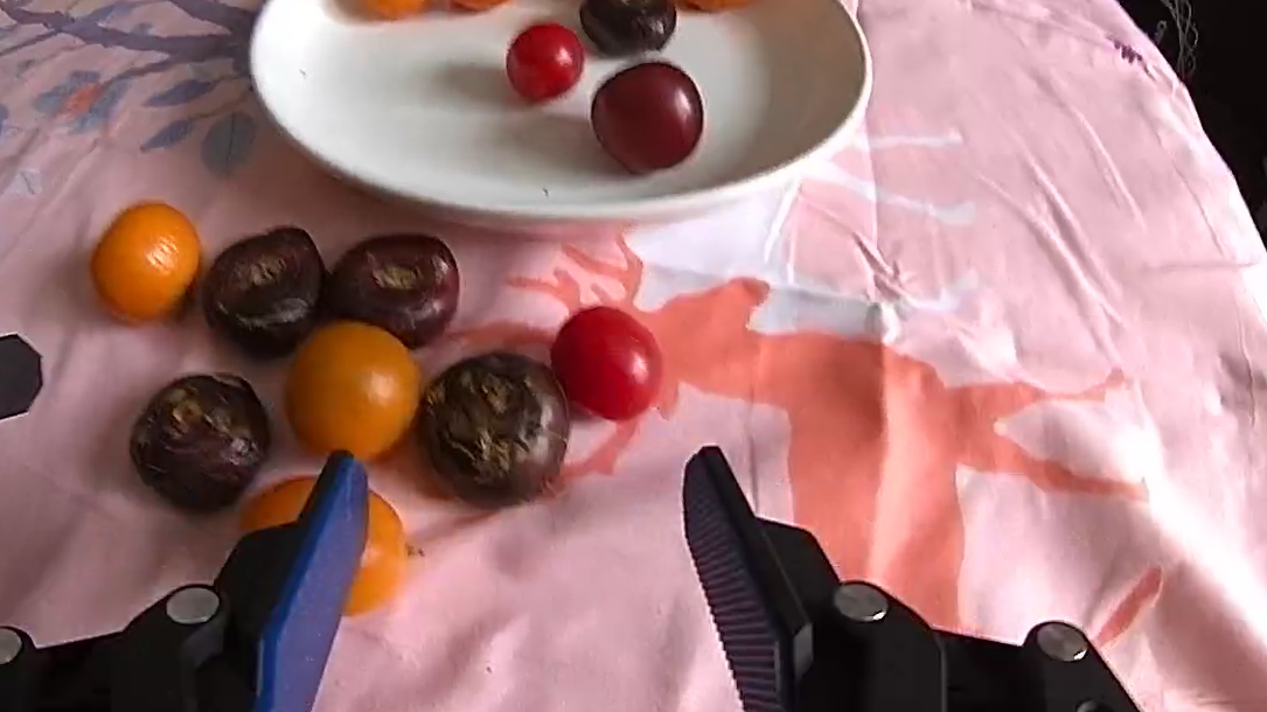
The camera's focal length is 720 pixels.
from the camera's view, the white plate at (408, 109) is, relative to the cherry tomato at (608, 361), on the left.
Pushing the cherry tomato at (608, 361) to the white plate at (408, 109) moves it, in depth from the camera, farther
Pushing the white plate at (408, 109) to the dark chestnut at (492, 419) moves it, in depth from the camera, closer
Sliding the white plate at (408, 109) over to the cherry tomato at (608, 361) would move it in the image in this vertical direction: down.
The answer for where the dark chestnut is vertically in the image relative to the white plate at (408, 109) is down.
